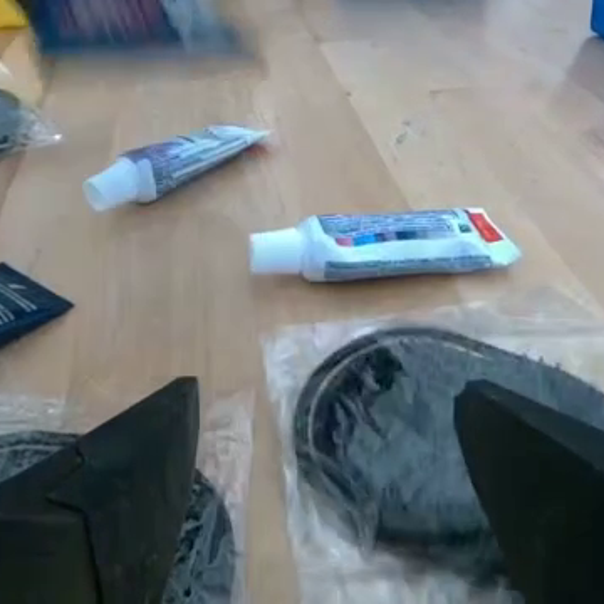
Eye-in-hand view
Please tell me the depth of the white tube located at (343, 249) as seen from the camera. 199 millimeters
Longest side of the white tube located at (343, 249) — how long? 102 millimeters
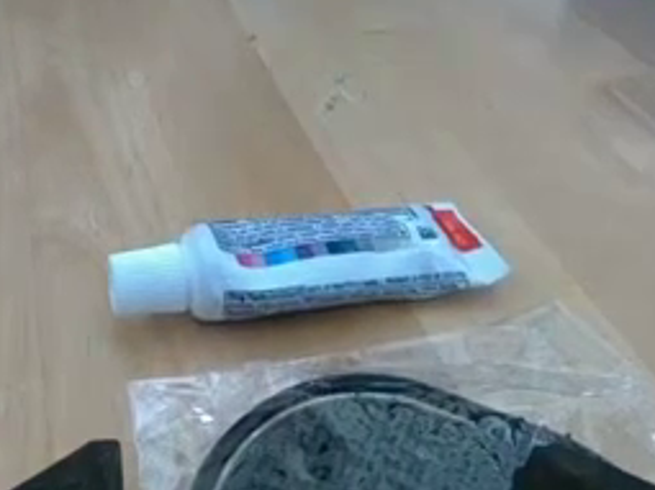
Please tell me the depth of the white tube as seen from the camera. 204 millimeters
